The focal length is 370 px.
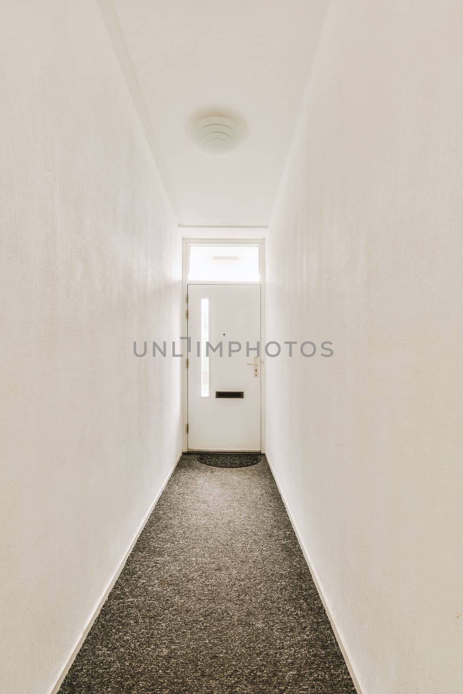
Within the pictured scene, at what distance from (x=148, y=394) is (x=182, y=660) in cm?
159

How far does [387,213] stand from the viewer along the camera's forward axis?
3.42 ft

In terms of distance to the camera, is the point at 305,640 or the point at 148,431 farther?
the point at 148,431

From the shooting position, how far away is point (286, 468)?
112 inches

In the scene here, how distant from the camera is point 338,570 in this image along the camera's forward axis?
152 centimetres

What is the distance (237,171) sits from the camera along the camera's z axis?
3.00 meters

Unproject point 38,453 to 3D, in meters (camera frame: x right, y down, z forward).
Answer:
(-0.62, 0.34, 1.18)

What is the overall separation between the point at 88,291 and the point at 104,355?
0.34m

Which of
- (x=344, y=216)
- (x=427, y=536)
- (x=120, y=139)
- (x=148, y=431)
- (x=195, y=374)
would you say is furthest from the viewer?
(x=195, y=374)

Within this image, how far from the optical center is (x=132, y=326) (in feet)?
7.44

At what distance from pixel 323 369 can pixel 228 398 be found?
9.26 feet

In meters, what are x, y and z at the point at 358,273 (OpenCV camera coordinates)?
(0.45, -0.26, 1.28)

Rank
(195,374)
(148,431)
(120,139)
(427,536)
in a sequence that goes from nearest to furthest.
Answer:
(427,536) → (120,139) → (148,431) → (195,374)

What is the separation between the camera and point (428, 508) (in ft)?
2.75

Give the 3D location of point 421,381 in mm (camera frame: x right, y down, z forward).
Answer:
(454, 83, 875)

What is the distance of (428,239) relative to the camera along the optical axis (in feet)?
2.73

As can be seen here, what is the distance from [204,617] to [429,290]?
170 centimetres

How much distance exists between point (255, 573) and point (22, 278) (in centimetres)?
187

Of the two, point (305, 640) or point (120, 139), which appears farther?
point (120, 139)

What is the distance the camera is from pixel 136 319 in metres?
2.37

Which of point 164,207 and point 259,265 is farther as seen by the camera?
point 259,265

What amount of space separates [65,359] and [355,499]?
1174 mm

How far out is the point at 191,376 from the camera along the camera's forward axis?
177 inches
